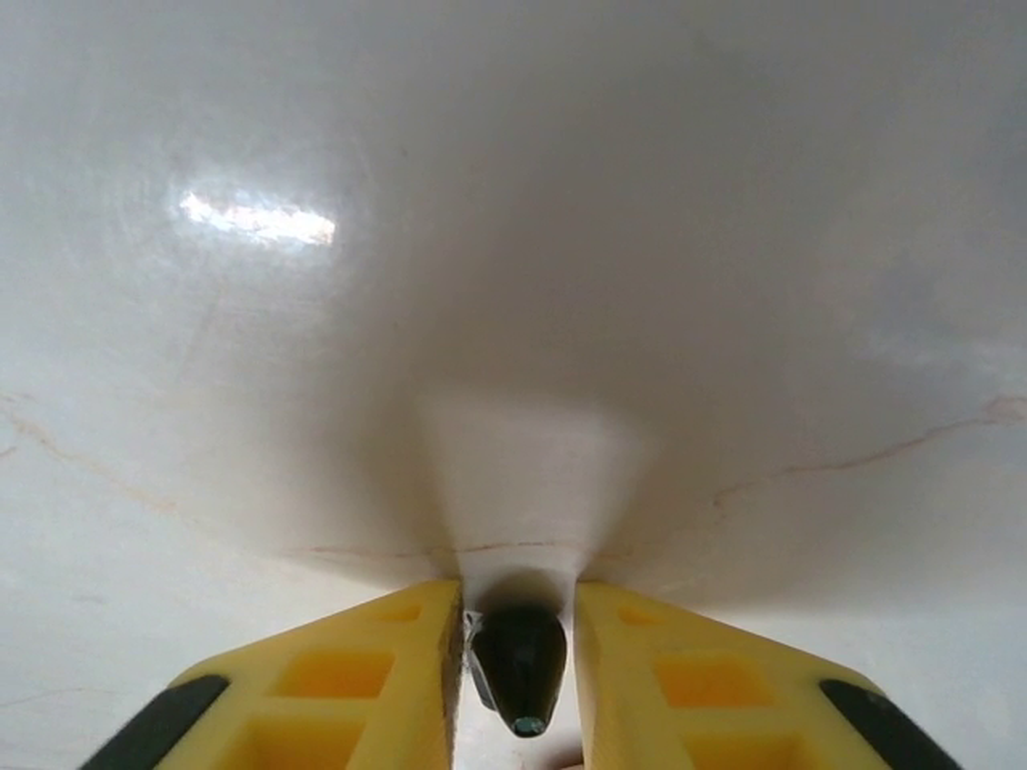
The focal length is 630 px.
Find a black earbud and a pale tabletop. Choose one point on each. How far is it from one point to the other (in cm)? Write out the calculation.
Black earbud: pixel (519, 661), depth ≈ 8.8 cm
Pale tabletop: pixel (514, 241), depth ≈ 5.2 cm
Difference across the image ≈ 5.1 cm
Depth difference = 8.8 - 5.2 = 3.6 cm
Total distance = √(difference across the image² + depth difference²) = √(5.1² + 3.6²) = 6.2 cm
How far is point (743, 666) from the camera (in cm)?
6.8
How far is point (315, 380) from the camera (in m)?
0.07
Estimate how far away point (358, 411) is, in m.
0.07
